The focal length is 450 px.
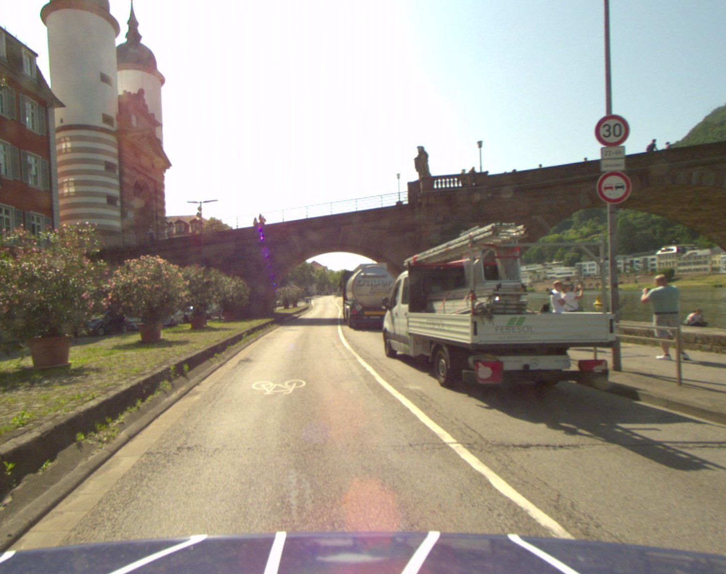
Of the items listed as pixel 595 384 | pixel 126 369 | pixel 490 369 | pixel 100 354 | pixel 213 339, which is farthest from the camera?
pixel 213 339

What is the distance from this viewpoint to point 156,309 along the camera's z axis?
13.4 metres

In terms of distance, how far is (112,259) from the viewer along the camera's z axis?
31.2 m

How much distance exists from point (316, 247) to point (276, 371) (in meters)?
23.7

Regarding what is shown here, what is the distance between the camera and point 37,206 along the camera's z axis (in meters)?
25.2

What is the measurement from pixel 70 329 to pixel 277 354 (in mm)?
6947

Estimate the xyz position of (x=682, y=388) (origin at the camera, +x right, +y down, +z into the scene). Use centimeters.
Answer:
(498, 165, 830)

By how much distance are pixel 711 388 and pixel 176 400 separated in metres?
8.66

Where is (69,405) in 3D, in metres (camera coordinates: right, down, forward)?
(-3.87, 1.55, 5.29)

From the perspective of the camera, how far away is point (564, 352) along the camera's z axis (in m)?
6.72

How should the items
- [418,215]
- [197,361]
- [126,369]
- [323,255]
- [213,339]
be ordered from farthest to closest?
[323,255] > [418,215] > [213,339] > [197,361] > [126,369]

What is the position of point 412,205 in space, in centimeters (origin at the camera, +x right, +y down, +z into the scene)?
(312, -577, 3383)

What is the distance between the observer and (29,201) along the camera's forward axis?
965 inches

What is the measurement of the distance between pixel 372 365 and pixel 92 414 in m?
7.99

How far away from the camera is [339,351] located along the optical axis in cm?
1514

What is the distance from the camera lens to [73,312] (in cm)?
776

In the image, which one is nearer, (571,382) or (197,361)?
(571,382)

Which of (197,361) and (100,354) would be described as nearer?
(197,361)

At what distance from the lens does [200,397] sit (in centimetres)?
768

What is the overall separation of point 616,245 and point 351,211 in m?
28.0

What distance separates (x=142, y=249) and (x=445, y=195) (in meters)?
22.8

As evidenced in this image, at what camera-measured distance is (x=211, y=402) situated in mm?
7315

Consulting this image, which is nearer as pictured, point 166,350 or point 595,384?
point 595,384
